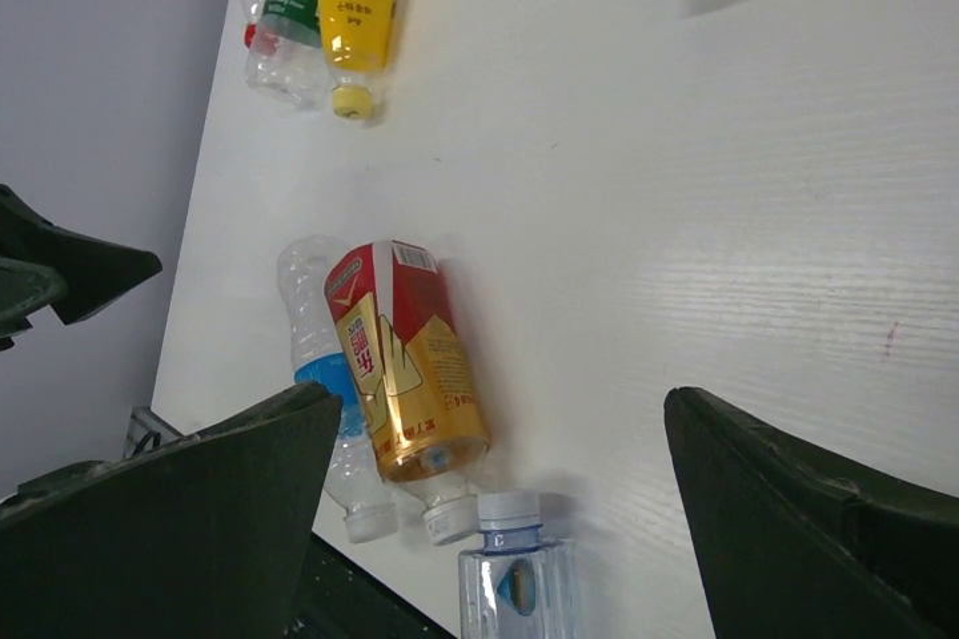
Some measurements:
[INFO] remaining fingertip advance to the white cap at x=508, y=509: 0.03 meters
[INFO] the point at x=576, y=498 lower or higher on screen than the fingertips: lower
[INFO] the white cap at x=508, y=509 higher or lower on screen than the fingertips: lower
